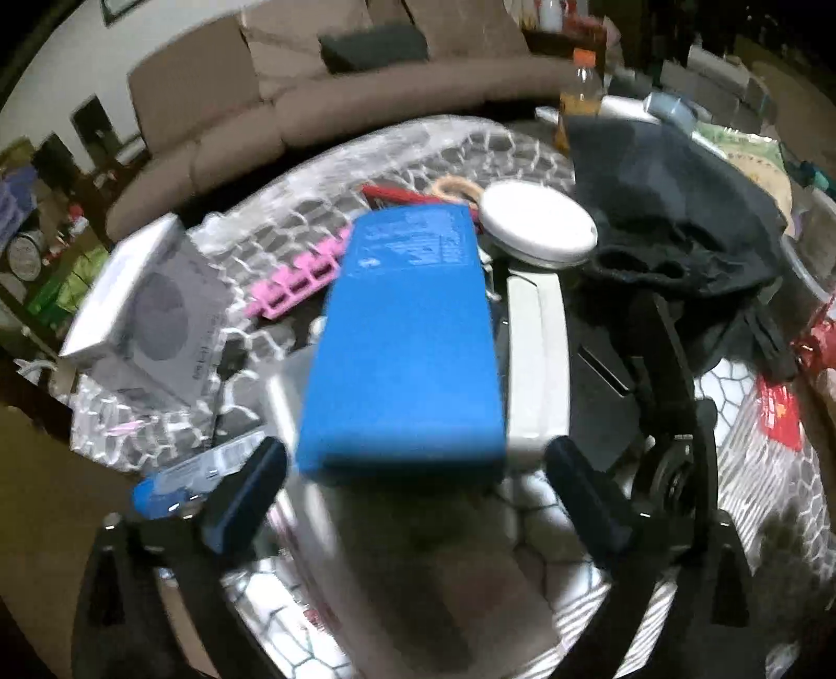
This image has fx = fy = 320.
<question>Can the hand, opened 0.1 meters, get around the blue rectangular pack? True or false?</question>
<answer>True.</answer>
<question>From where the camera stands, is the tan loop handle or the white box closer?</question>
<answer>Closer: the white box</answer>
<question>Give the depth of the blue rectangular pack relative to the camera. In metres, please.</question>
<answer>Roughly 0.112 meters.</answer>
